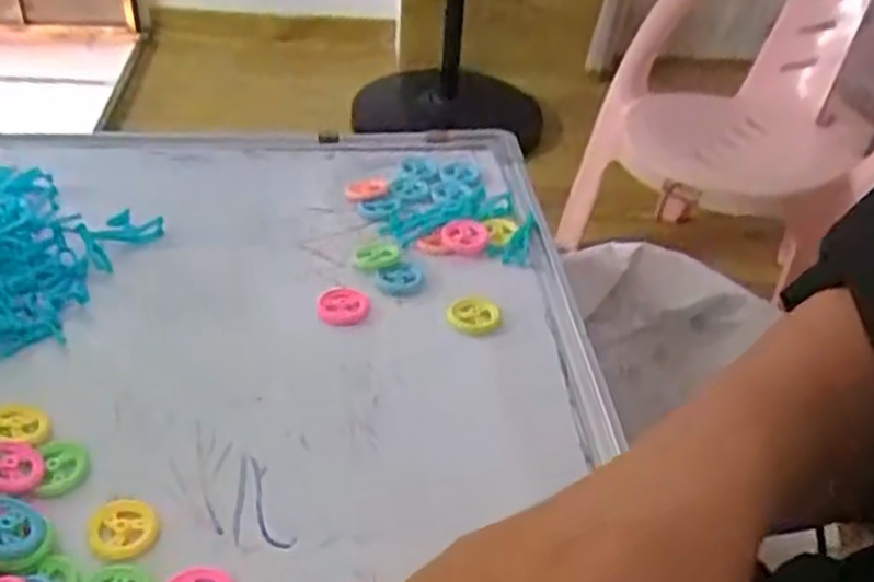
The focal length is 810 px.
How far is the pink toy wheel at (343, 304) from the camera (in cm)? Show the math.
Endpoints: (316, 306), (370, 306)
True size ≈ 3.1 cm
Size in pixels = 370 - 316 = 54 px
Depth = focal length · true size / size in pixels = 810 · 3.1 / 54 = 46.5 cm
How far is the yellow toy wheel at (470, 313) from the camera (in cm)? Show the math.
Endpoints: (445, 316), (502, 316)
True size ≈ 3.2 cm
Size in pixels = 502 - 445 = 57 px
Depth = focal length · true size / size in pixels = 810 · 3.2 / 57 = 45.5 cm
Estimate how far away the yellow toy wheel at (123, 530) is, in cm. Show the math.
Endpoints: (86, 530), (160, 530)
True size ≈ 3.1 cm
Size in pixels = 160 - 86 = 74 px
Depth = focal length · true size / size in pixels = 810 · 3.1 / 74 = 33.9 cm
